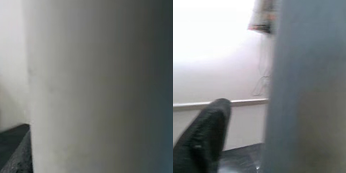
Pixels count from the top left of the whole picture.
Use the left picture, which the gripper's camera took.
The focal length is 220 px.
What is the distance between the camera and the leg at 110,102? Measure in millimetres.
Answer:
51 mm
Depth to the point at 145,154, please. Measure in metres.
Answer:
0.054 m
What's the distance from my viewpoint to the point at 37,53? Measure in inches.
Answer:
2.1 in
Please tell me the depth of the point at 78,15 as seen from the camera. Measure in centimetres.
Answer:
4.7 cm
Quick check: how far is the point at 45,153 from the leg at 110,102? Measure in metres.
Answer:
0.025 m
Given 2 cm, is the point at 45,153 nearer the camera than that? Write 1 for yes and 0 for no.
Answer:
0
